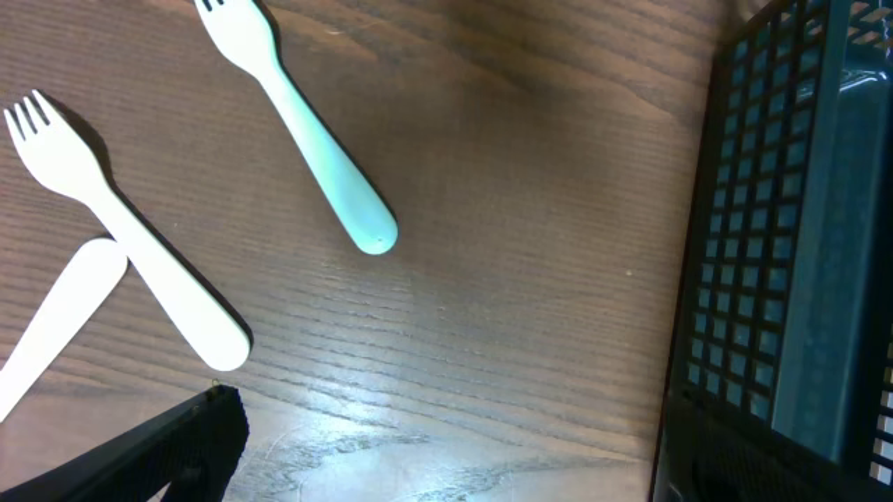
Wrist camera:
### If the white handle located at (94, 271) slid sideways at a constant speed, which way, left or right, would get it out of the photo sooner?
[A] left
[B] right
[A] left

### With a left-right mirroring error, which side of the gripper would the white handle show up on in the camera image, right or left?
[A] right
[B] left
[A] right

